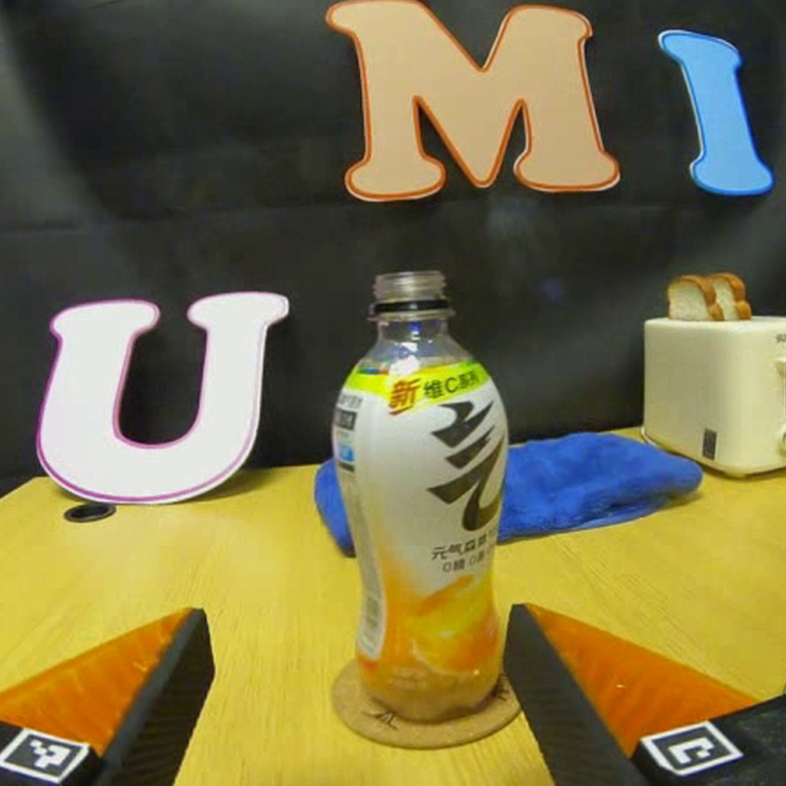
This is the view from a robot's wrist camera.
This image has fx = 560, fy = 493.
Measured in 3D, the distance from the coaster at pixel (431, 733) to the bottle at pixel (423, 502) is 12 centimeters.
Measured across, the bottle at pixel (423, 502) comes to 5 centimeters.
